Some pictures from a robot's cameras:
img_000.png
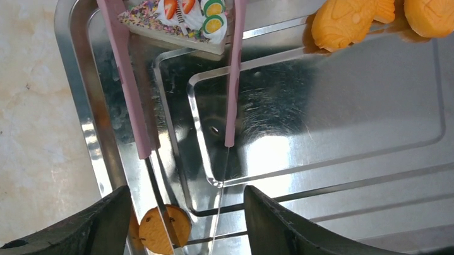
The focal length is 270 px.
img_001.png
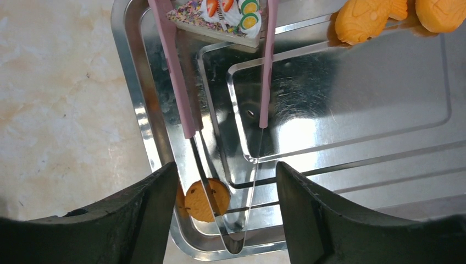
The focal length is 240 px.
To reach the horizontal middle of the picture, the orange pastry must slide left.
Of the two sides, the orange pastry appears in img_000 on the right.
